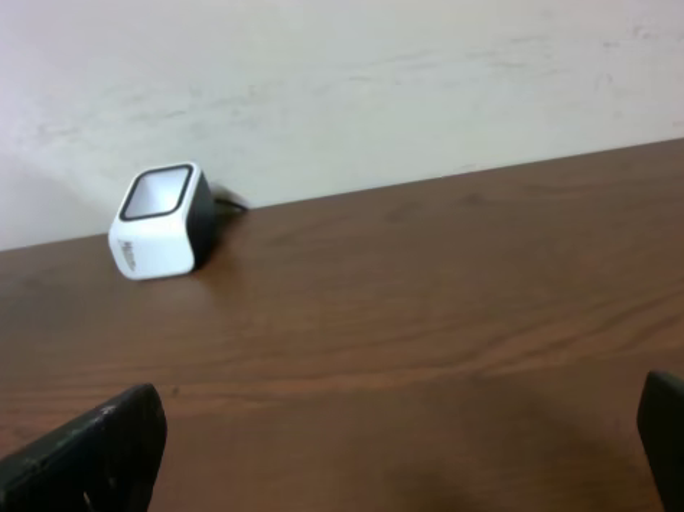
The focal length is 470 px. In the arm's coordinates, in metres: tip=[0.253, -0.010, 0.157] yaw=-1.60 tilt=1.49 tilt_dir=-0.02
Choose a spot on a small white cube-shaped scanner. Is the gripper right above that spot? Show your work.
Small white cube-shaped scanner: at (162, 230)
Where the gripper would land: below the picture
Gap right in the picture ≈ -0.254 m
Gap up in the picture ≈ 0.357 m
Picture right, in the arm's axes = (cos(yaw), sin(yaw)) = (cos(-1.60), sin(-1.60)) = (-0.029, -1.000)
Picture up, in the arm's axes = (-sin(yaw), cos(yaw)) = (1.000, -0.029)
Move = gap right × picture right + gap up × picture up = -0.254 × (-0.029, -1.000) + 0.357 × (1.000, -0.029) = (0.364, 0.244) m
New position = tip + move = (0.253, -0.010) + (0.364, 0.244) = (0.617, 0.234) m
Length of the move = √(0.364² + 0.244²) = 0.438 m
Lined up (within 0.02 m)? 0.438 ≥ 0.02, so no
